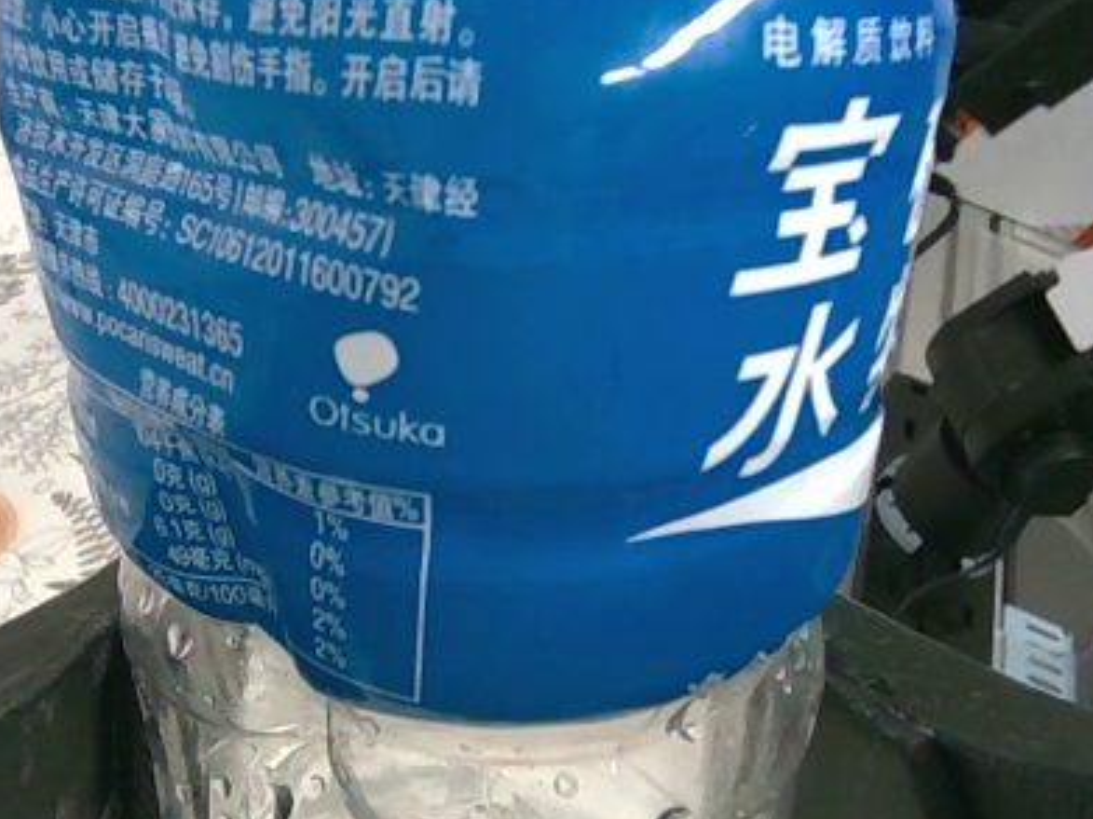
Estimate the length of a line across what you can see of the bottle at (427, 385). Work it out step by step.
Real size ≈ 5.4 cm
Endpoints: (71, 385), (879, 385)
Size in the image = 879 − 71 = 808 px
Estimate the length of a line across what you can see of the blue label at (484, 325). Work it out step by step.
Real size ≈ 5.5 cm
Endpoints: (49, 295), (886, 354)
Size in the image = √((886 − 49)² + (354 − 295)²) = 839 px
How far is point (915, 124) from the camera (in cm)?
6.7
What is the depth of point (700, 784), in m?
0.082
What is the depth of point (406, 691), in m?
0.071
